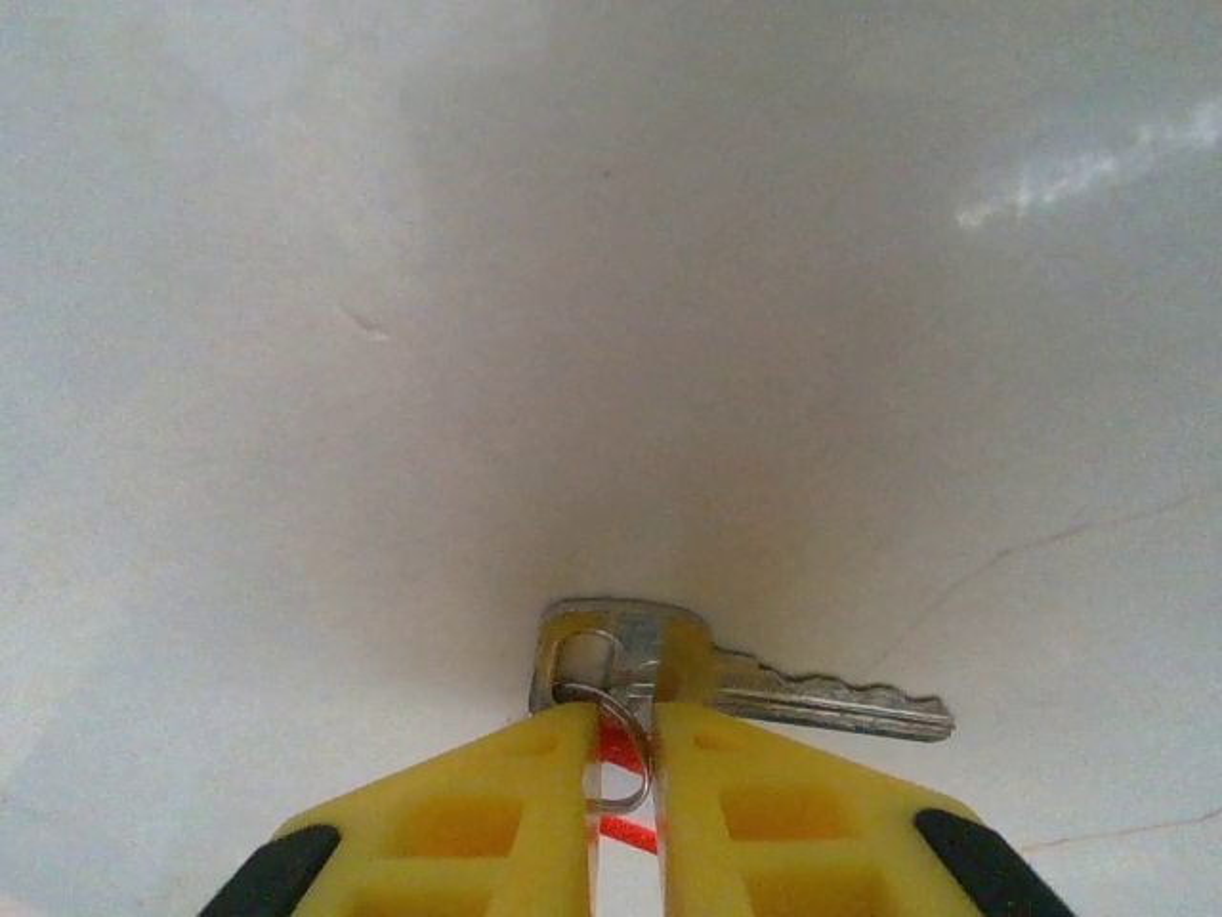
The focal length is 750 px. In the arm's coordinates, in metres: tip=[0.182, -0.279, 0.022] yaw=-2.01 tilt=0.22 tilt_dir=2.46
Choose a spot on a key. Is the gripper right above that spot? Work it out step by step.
Key: pixel (642, 650)
Spot straight below the gripper: (624, 736)
Gap right in the image ~ 0.003 m
Gap up in the image ~ 0.016 m
Image right, in the arm's axes = (cos(yaw), sin(yaw)) = (cos(-2.01), sin(-2.01)) = (-0.425, -0.905)
Image up, in the arm's axes = (-sin(yaw), cos(yaw)) = (0.905, -0.425)
Move = gap right * image right + gap up * image up = 0.003 * (-0.425, -0.905) + 0.016 * (0.905, -0.425) = (0.013, -0.010) m
Target = tip + move = (0.182, -0.279) + (0.013, -0.010) = (0.195, -0.289) m
Length of the move = sqrt(0.013**2 + (-0.010)**2) = 0.016 m
Lined up (within 0.02 m)? 0.016 < 0.02, so yes
